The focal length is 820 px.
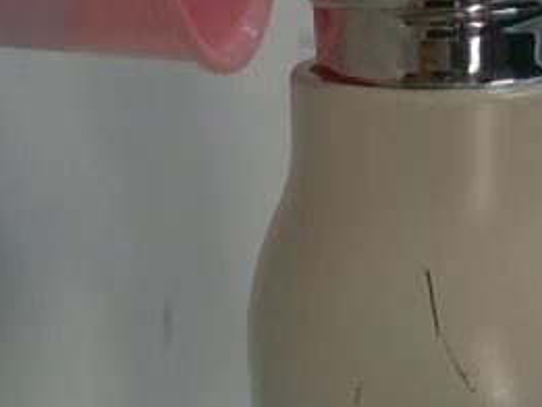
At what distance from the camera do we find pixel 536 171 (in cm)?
11.6

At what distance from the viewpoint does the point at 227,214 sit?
40.6cm

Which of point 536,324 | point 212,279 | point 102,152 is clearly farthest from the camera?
point 212,279

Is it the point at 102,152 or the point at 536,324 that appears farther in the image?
the point at 102,152

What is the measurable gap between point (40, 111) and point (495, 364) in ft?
0.55

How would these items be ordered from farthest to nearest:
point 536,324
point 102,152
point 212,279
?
point 212,279
point 102,152
point 536,324

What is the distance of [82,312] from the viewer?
26.9 cm

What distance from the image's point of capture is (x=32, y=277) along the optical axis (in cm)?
24.2

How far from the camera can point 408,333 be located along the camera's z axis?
12.2 centimetres

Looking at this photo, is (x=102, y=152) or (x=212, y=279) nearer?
(x=102, y=152)

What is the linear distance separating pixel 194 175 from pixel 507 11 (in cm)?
26.1

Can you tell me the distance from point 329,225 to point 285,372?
0.03 meters

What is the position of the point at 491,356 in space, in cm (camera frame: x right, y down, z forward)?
(3.3, 2.3, 12.0)

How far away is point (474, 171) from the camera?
115 millimetres

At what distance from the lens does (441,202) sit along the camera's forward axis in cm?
11.6

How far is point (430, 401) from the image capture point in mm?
123

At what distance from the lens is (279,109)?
492 mm

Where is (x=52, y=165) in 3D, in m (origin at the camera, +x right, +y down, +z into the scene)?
(-0.063, -0.011, 0.253)

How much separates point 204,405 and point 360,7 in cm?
28.6

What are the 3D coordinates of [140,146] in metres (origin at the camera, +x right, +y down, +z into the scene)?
(-0.046, -0.021, 0.310)

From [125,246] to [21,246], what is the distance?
64mm

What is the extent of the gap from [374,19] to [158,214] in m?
0.22
